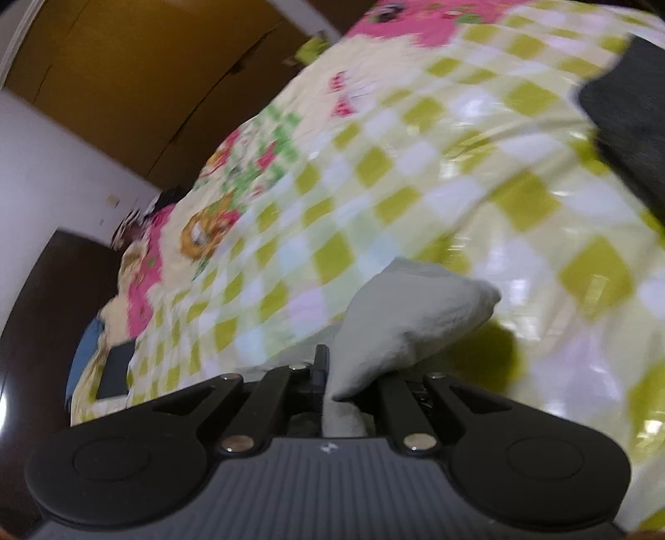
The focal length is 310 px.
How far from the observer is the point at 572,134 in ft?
0.745

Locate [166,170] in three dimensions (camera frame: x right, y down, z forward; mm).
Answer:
(-1322, -879, 2171)

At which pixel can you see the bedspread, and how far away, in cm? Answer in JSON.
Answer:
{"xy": [416, 175], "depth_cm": 36.7}

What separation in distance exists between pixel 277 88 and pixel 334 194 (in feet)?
6.389

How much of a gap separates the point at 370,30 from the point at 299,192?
27.37 inches

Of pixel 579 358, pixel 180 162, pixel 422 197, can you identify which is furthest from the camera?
pixel 180 162

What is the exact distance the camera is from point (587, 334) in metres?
0.158

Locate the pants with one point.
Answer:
[412,308]

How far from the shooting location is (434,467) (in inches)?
1.77

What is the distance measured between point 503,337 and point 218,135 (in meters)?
2.410

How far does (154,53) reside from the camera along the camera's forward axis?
4.836ft

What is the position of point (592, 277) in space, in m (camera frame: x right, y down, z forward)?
(0.207, 0.000, 0.177)

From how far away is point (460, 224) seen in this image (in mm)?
288

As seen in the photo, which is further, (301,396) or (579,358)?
(579,358)

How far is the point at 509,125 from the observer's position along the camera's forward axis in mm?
283

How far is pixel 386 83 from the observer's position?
524 millimetres

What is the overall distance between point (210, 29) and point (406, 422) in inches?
93.35

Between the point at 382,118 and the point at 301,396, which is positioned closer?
the point at 301,396

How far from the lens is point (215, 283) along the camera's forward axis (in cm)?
66.1
